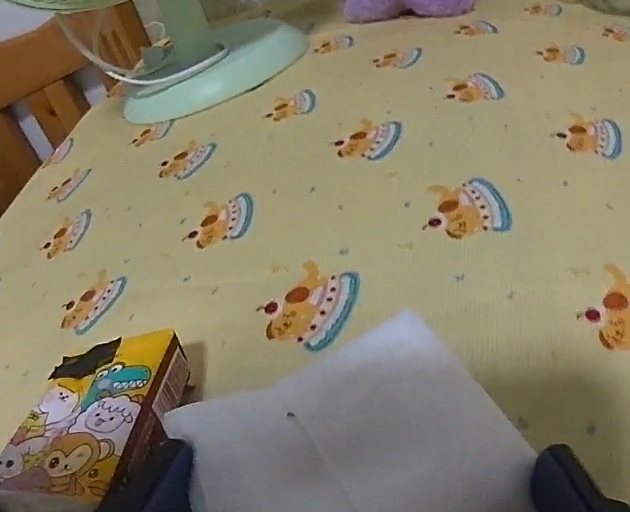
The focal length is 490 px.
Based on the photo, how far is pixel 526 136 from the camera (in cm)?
22.8

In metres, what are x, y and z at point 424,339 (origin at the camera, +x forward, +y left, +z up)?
(0.134, -0.031, -0.023)

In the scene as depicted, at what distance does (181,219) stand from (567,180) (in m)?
0.191

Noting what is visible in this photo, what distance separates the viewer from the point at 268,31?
40.7 centimetres

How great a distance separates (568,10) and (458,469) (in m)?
0.422

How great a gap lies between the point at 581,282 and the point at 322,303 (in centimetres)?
9.5

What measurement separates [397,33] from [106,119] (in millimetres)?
268

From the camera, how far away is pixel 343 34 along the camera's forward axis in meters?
0.410

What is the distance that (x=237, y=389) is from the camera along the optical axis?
6.53 inches

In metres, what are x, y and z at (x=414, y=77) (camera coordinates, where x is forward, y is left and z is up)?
(0.305, -0.062, 0.118)

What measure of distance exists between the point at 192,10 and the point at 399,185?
0.273 m

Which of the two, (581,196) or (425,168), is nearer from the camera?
(581,196)

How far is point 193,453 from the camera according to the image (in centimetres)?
10.4

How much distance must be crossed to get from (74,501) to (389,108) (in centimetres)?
25.2

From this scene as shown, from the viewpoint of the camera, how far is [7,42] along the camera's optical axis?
57.1cm

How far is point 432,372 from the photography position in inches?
4.81

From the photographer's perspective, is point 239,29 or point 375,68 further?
point 239,29

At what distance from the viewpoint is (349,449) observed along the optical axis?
10.4 centimetres

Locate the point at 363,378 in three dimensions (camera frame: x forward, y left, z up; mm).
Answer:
(121, -12, -31)

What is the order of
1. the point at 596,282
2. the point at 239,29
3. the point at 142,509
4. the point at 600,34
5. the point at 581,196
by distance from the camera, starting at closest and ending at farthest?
the point at 142,509
the point at 596,282
the point at 581,196
the point at 600,34
the point at 239,29

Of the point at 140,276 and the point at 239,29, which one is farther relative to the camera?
the point at 239,29

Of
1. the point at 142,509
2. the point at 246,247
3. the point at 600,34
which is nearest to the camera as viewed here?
the point at 142,509

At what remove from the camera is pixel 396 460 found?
0.101 meters
